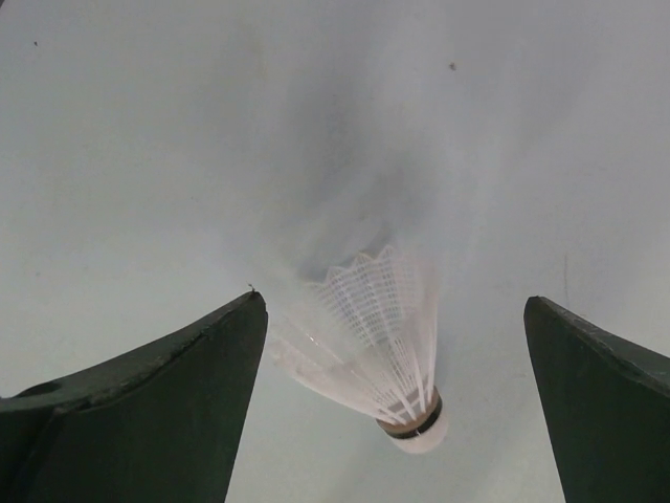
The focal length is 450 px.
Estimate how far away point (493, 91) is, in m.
0.182
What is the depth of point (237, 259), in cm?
18.0
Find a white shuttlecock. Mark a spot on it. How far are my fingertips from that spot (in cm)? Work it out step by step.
Where the fingertips would meet: pixel (391, 306), depth ≈ 14.9 cm
White shuttlecock: pixel (351, 345), depth ≈ 19.1 cm
Ahead = object depth - fingertip depth = 19.1 - 14.9 = 4.2 cm
Right of the fingertips ≈ -1.8 cm
Down from the fingertips ≈ 2.2 cm
Straight-line distance = √(ahead² + right² + down²) = √(4.2² + (-1.8)² + 2.2²) = 5.1 cm
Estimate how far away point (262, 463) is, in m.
0.194
